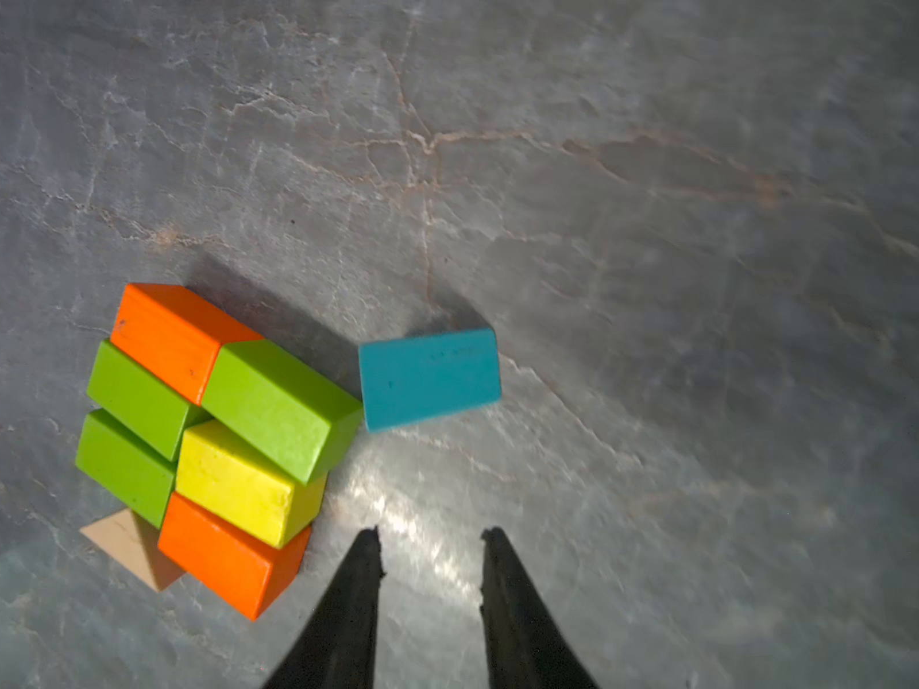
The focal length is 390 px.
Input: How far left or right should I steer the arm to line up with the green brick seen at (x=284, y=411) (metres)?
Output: left by 0.058 m
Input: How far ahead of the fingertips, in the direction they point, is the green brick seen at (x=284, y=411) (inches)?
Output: 2.5 in
